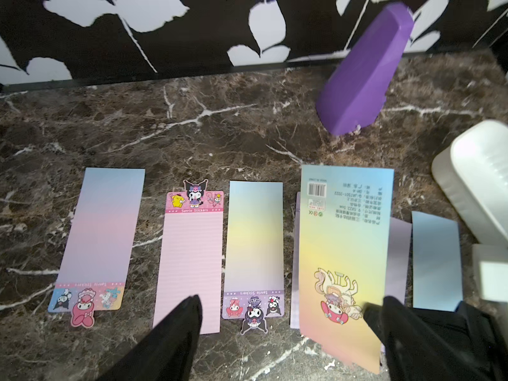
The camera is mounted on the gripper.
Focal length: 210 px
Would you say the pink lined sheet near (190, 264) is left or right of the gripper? Going by the photo, left.
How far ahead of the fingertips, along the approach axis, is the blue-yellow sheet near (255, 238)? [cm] 22.3 centimetres in the pointing direction.
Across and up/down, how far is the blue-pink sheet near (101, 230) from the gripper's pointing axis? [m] To center the blue-pink sheet near (101, 230) on the tool axis, the gripper moves 0.292 metres to the left and 0.125 metres down.
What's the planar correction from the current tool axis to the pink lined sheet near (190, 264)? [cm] Aligning the claw with the pink lined sheet near (190, 264) in gripper coordinates takes 15.0 centimetres to the left and 17.1 centimetres down.
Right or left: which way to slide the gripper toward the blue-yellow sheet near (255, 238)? It's left for the blue-yellow sheet near (255, 238).
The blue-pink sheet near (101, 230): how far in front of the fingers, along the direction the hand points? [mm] About 209 millimetres.
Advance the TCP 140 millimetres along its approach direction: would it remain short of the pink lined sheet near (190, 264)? yes
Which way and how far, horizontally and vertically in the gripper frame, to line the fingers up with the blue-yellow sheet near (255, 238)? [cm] You'd move 5.1 centimetres to the left and 15.1 centimetres down.
